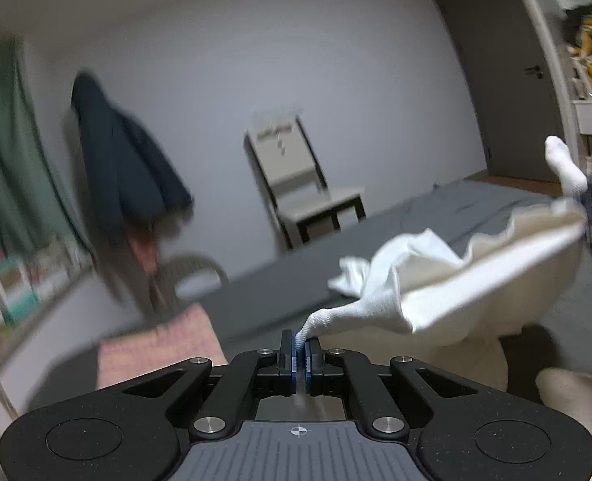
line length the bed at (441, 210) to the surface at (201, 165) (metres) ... 1.4
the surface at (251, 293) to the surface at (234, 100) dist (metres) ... 1.4
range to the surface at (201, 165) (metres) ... 1.7
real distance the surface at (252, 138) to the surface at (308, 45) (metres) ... 0.8
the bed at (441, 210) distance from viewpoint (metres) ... 0.8
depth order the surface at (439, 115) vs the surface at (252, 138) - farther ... surface at (439, 115)
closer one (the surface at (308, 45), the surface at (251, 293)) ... surface at (251, 293)
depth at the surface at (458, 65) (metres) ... 2.1
